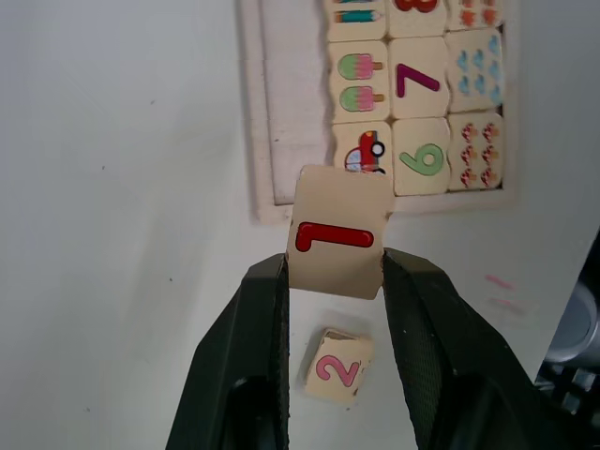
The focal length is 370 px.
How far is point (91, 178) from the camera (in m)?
0.166
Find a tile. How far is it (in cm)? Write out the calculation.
Location: (422, 140)
Opposite edges: (421, 119), (422, 194)
Apparent size = √((422 - 421)² + (194 - 119)²) = 75 px
Real size ≈ 3.5 cm
Distance from the camera = focal length × real size / apparent size = 370 × 3.5 / 75 = 17.3 cm
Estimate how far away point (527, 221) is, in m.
0.190
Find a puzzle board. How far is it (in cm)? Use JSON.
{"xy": [286, 51], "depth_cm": 16.4}
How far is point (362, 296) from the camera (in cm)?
10.2
